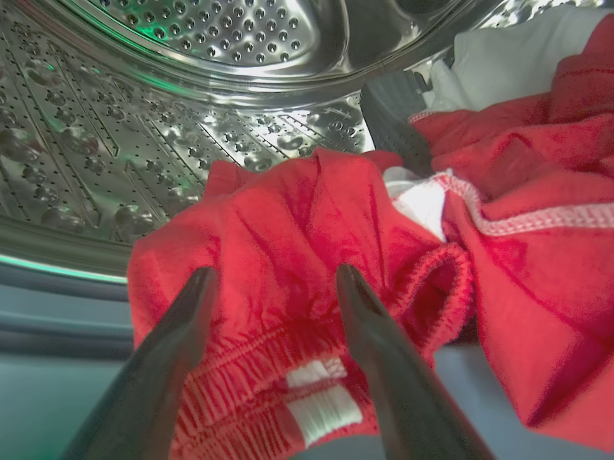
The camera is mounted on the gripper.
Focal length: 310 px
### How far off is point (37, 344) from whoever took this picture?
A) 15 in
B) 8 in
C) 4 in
C) 4 in

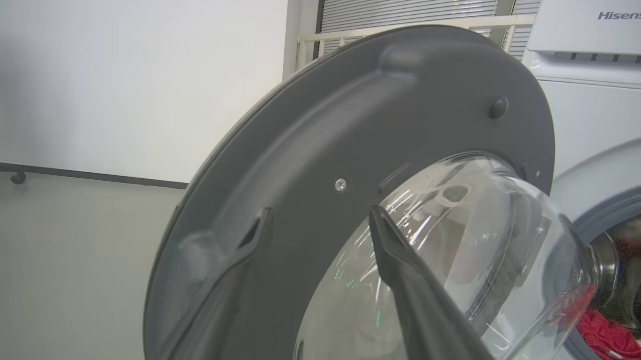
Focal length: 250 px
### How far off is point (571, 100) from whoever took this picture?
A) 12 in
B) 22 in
A) 12 in

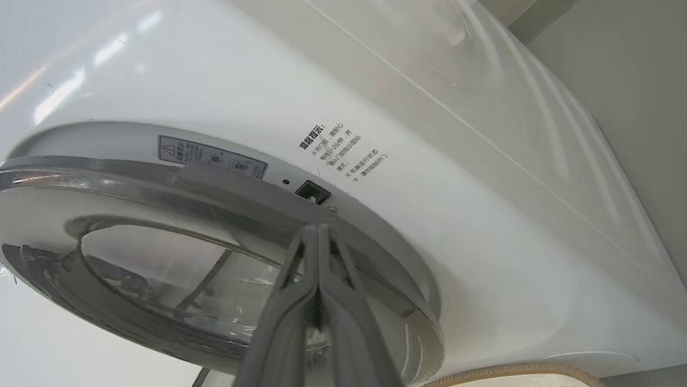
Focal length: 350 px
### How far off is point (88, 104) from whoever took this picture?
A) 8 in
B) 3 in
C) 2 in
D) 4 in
A) 8 in

